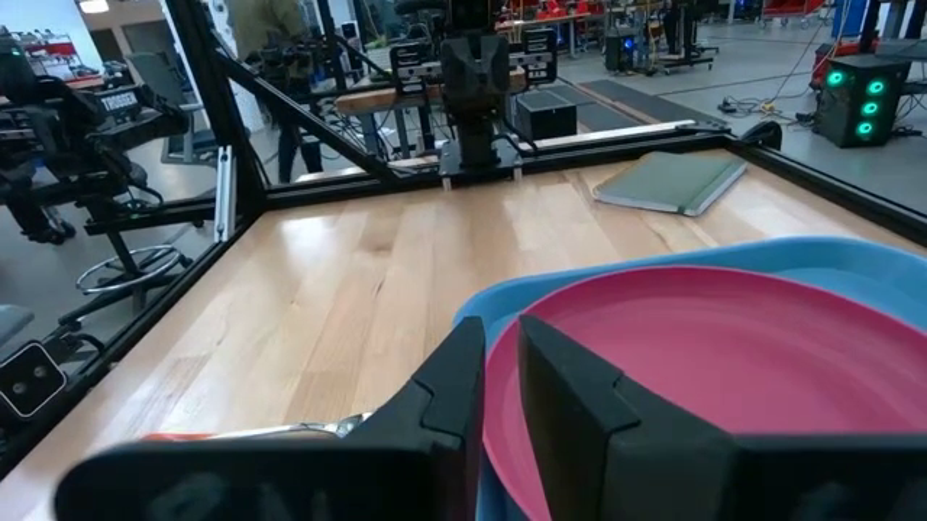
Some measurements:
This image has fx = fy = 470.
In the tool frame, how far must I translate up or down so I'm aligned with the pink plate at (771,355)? The gripper should go 0.108 m down.
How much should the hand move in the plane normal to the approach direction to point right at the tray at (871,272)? The gripper should go 0.314 m right and 0.083 m down.
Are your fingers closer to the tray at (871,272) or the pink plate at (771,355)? The closer one is the pink plate.
